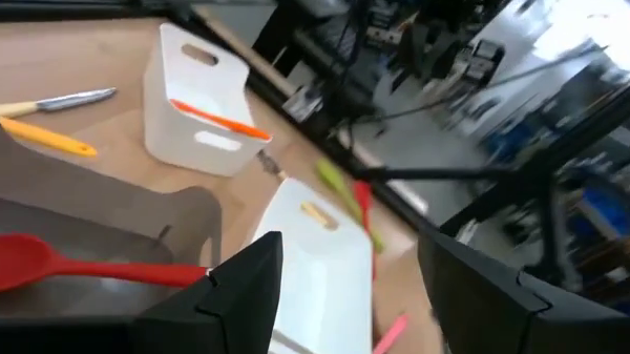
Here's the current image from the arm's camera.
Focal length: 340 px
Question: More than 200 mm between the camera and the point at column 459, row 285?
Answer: no

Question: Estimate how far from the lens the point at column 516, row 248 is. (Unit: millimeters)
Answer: 4343 mm

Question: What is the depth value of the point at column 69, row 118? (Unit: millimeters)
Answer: 370 mm

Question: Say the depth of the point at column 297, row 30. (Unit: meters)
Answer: 0.980 m

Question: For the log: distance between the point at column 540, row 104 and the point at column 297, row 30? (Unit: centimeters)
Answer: 419.0 cm

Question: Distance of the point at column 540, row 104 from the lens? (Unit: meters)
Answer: 4.083 m

